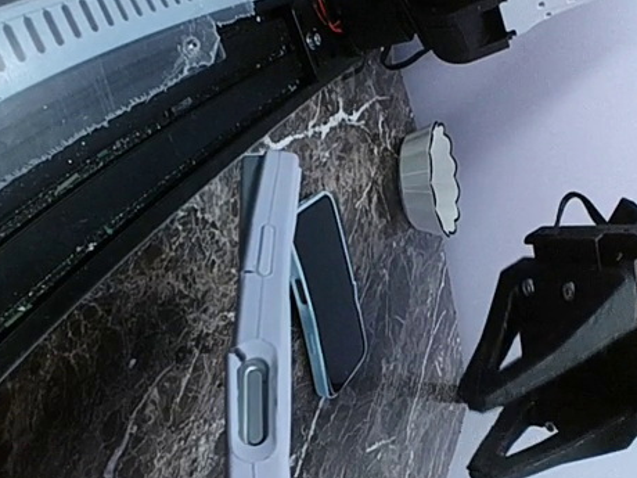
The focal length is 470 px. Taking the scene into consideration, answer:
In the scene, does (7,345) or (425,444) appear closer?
(7,345)

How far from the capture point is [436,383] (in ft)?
2.219

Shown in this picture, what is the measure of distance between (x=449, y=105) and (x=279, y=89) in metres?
0.385

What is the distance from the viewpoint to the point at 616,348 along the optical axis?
17.1 centimetres

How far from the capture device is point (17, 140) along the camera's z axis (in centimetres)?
15.8

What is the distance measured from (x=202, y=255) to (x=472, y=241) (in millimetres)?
589

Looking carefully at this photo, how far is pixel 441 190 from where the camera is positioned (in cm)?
60.0

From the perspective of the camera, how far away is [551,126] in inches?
23.48

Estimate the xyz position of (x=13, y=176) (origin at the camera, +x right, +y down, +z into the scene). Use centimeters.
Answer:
(-11.7, -2.6, 15.6)

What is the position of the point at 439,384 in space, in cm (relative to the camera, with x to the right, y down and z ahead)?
(18.8, 21.7, 68.5)

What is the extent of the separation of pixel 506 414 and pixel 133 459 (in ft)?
0.577

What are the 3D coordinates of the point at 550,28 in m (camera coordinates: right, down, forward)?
(0.304, -0.270, 0.526)

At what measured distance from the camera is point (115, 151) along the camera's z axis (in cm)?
20.6

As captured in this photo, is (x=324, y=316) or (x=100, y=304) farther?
(x=324, y=316)

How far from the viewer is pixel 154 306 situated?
0.726ft

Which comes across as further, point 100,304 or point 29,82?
point 100,304

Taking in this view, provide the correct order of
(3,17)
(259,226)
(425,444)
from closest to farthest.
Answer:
1. (259,226)
2. (3,17)
3. (425,444)

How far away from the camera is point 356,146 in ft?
1.449

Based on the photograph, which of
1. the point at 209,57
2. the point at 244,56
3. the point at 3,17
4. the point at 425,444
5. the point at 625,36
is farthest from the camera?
the point at 425,444

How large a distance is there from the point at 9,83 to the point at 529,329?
0.240 meters

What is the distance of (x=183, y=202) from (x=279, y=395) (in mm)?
174

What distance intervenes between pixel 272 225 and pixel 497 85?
22.78 inches

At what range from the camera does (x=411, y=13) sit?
1.185 feet
